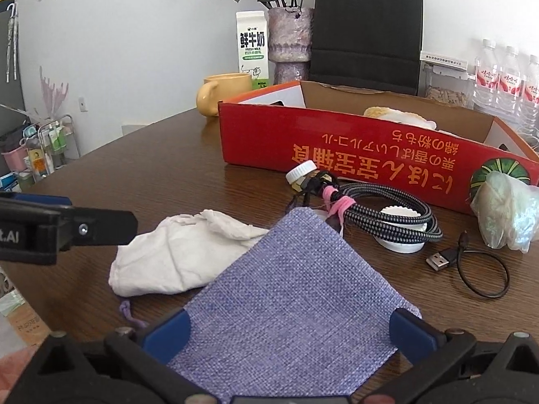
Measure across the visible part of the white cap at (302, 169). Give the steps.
True span ≈ 2.9 cm
Endpoints: (286, 179), (314, 163)
Span in pixels = √((314 - 286)² + (179 - 163)²) = 32 px
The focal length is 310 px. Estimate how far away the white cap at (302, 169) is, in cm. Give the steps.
Depth = focal length · true span / span in pixels = 310 · 2.9 / 32 = 28.1 cm
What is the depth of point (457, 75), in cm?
48.3
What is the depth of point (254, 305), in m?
0.138
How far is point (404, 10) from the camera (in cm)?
46.6
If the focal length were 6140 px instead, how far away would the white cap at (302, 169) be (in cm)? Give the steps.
Depth = focal length · true span / span in pixels = 6140 · 2.9 / 32 = 556.4 cm
